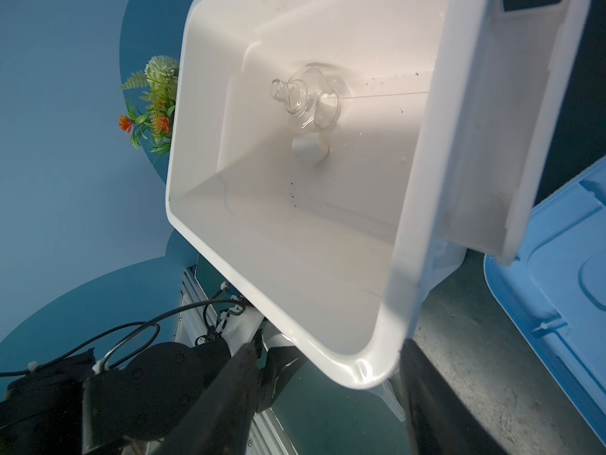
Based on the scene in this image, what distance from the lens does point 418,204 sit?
0.094m

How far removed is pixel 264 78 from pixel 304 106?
6.8cm

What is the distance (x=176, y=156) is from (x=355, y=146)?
216mm

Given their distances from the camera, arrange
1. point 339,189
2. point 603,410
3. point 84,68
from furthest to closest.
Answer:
point 84,68 > point 339,189 > point 603,410

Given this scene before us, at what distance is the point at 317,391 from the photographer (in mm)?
379

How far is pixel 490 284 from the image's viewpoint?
202mm

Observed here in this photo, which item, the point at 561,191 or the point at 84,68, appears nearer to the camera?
the point at 561,191

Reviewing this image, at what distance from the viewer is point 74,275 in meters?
0.630

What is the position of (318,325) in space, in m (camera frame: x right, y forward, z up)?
(0.010, 0.151, -0.052)

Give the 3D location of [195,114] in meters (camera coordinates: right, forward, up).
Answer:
(-0.129, 0.313, 0.130)

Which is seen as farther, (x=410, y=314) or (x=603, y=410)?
(x=603, y=410)

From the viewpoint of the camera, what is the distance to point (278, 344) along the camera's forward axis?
0.942 ft

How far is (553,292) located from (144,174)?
0.727 metres

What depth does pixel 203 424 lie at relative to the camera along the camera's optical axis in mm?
65

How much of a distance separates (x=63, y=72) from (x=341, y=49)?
1.733ft

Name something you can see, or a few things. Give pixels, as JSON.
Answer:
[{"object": "round clear glass flask", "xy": [311, 99]}]

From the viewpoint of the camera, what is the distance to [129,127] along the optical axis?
44.5 centimetres

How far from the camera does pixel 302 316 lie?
0.516ft
